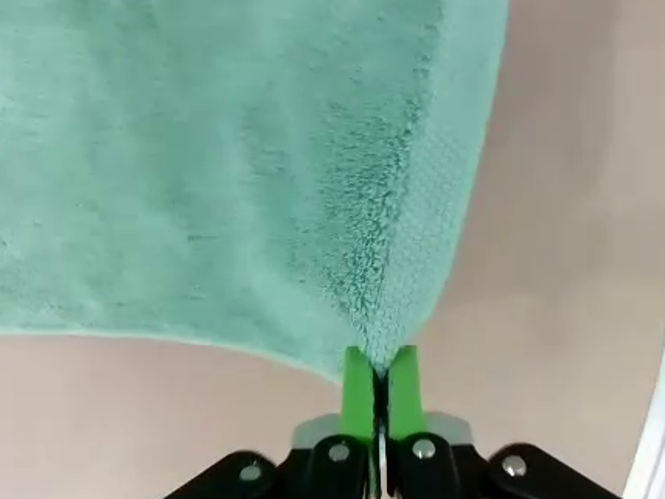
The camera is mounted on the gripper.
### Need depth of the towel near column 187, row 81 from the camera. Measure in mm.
Roughly 215 mm

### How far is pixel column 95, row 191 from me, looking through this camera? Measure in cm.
Roughly 23.5 cm

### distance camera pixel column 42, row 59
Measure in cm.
Roughly 21.6 cm

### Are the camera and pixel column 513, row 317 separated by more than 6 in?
Yep

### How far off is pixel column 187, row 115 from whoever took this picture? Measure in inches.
Roughly 8.6 in

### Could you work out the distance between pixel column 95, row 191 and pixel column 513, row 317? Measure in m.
Roughly 0.196 m

